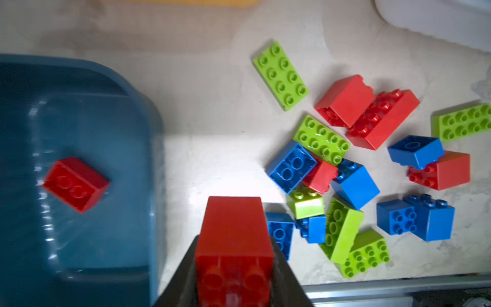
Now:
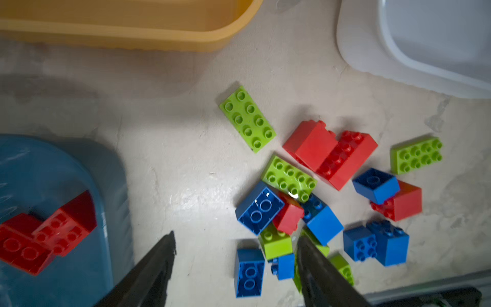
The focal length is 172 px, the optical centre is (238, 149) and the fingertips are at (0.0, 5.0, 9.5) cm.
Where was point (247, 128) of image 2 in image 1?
[280, 83]
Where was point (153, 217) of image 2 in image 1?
[186, 172]
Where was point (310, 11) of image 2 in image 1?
out of view
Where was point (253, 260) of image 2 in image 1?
[282, 221]
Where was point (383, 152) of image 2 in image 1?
[423, 119]
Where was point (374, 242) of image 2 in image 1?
[413, 213]
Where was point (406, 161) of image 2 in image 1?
[451, 127]
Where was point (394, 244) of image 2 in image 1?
[436, 216]
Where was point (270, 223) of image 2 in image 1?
[301, 183]
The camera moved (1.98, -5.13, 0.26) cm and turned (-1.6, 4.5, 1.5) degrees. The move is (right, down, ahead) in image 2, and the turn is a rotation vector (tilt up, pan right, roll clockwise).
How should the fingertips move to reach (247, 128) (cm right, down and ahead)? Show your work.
In image 1: (280, 83)
Lens distortion: small
Corrected for the turn = (280, 83) rotated by (1.6, -4.5, -1.5) degrees = (265, 78)
Shift in y = 78 − 128 = -50 px
Pixels from centre = 78 − 149 = -71 px
Depth = (focal length × move down − pixels from centre × move ahead) / shift = (172 × (-5.13) − (-71) × 0.26) / (-50) = (-882.36 − (-18.46)) / (-50) = -863.9 / (-50) = 17.3 cm
Right of the camera ≈ 0.9 cm
Down from the camera ≈ -1.9 cm
Offset = (right, down, depth) − fingertips = (0.9, -1.9, 17.3) − (0.0, 5.0, 9.5) = (0.9, -6.9, 7.8) cm
Would closing now pinch that exact spot? no
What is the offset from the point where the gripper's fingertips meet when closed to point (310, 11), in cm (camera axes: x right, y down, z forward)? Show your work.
In image 1: out of view, so can't triangulate
Estimated depth ≈ 18.3 cm
Right of the camera ≈ 7.7 cm
Down from the camera ≈ -13.7 cm
Offset = (right, down, depth) − fingertips = (7.7, -13.7, 18.3) − (0.0, 5.0, 9.5) = (7.7, -18.7, 8.8) cm
Would closing now pinch that exact spot? no
